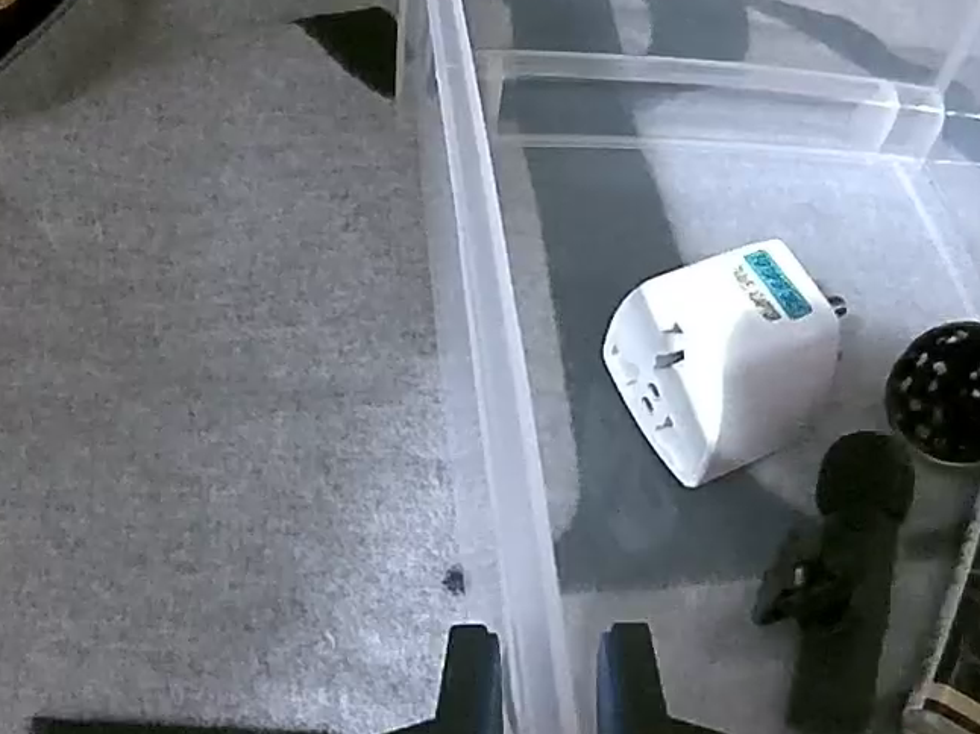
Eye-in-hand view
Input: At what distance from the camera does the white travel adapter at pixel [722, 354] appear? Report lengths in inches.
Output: ~6.2 in
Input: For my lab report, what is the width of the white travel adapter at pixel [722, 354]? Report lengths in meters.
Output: ~0.044 m
